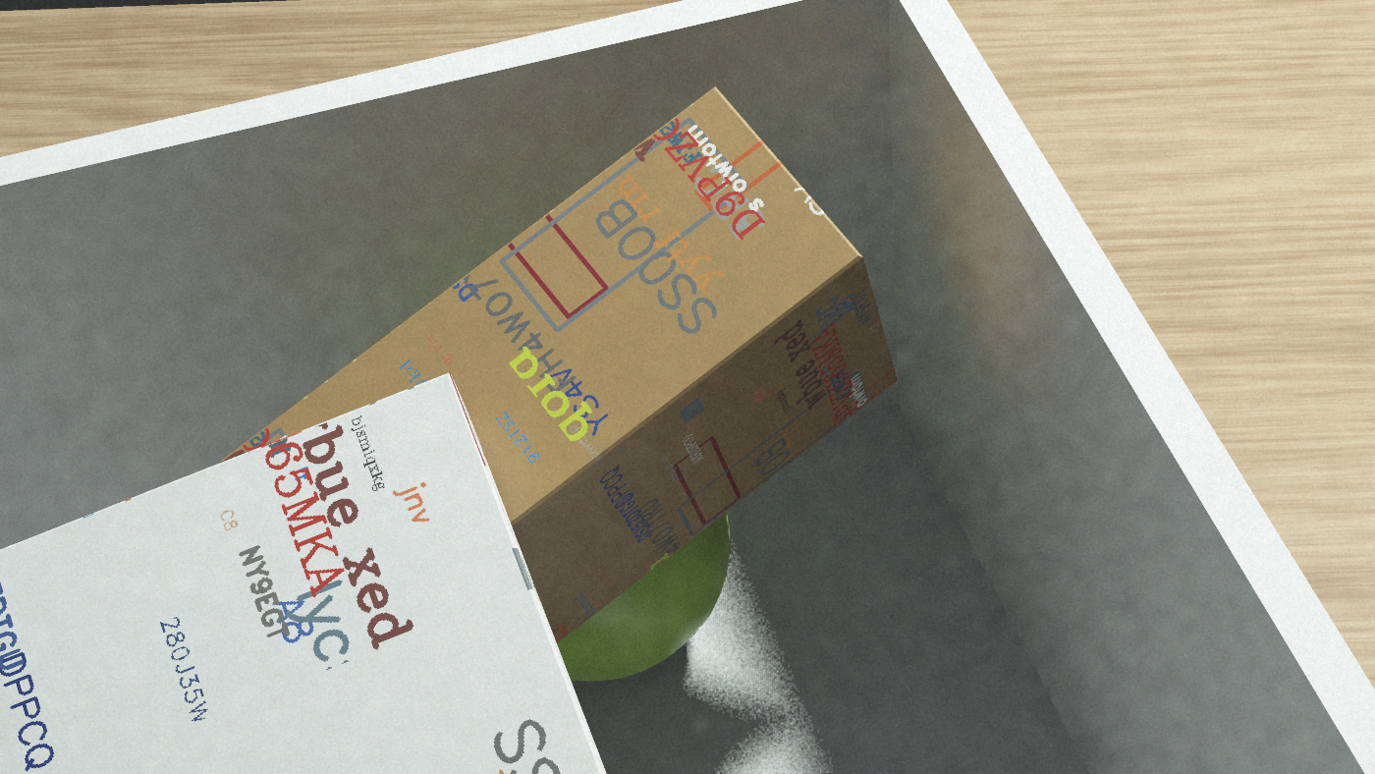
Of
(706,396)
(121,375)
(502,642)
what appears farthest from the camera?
(121,375)

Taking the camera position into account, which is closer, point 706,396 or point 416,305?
point 706,396

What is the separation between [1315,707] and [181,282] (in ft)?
1.19

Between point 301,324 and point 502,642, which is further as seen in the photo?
point 301,324

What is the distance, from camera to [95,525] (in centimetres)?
78.7

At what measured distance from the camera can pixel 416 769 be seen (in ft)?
2.46

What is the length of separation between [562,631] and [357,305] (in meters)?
0.12

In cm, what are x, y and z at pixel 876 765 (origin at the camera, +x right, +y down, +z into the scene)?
(5.4, 10.9, 92.7)

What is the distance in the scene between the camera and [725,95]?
934 mm

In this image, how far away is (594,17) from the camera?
3.954 ft

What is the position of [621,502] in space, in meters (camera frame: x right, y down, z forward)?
(-0.017, 0.030, 0.839)

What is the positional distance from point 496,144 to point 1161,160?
0.980 feet

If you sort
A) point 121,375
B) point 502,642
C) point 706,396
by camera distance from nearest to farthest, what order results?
point 502,642 < point 706,396 < point 121,375

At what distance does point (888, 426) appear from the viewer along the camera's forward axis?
40.54 inches

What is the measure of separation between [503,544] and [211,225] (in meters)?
0.19

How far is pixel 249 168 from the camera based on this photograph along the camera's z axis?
901 millimetres

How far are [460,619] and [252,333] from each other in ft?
0.67

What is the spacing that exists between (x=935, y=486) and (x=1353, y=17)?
288mm

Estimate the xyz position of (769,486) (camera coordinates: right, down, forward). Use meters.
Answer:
(0.026, 0.031, 1.013)

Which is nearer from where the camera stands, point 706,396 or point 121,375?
point 706,396

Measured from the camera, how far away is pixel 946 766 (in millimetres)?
925

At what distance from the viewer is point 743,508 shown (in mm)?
1007

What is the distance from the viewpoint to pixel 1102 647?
87.6 cm
